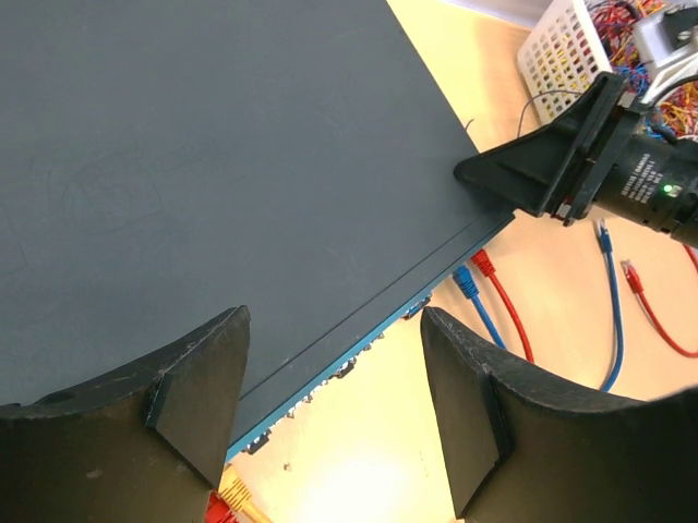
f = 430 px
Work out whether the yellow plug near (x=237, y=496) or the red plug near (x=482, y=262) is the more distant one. red plug
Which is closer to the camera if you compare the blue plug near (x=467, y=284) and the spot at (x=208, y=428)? spot at (x=208, y=428)
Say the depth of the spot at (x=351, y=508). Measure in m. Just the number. 0.271
